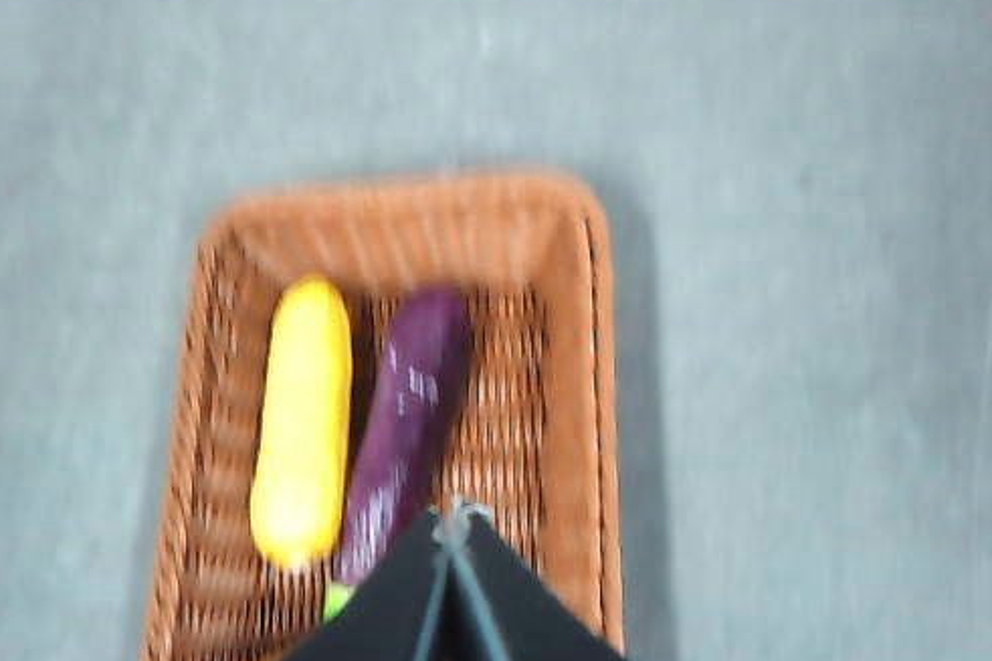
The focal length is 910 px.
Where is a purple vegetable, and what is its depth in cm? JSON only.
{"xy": [401, 429], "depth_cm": 39.8}
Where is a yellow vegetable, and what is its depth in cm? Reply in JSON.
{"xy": [300, 425], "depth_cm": 40.6}
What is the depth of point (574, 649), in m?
0.09
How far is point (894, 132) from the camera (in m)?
0.47
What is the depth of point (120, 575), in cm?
44.9
